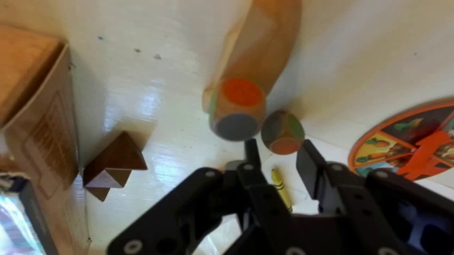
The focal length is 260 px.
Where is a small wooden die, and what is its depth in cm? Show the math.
Pixel: (282, 132)
Edges: (275, 111), (289, 154)
Span in the image = √((289 - 275)² + (154 - 111)²) = 45 px
Physical span ≈ 2.6 cm
Distance = focal length · physical span / span in the image = 260 · 2.6 / 45 = 15.0 cm
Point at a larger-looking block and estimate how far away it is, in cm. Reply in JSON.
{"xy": [238, 113], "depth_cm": 9.2}
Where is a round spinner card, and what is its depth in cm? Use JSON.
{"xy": [408, 145], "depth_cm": 17.4}
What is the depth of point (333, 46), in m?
0.12
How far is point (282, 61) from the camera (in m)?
0.10
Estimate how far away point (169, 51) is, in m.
0.12
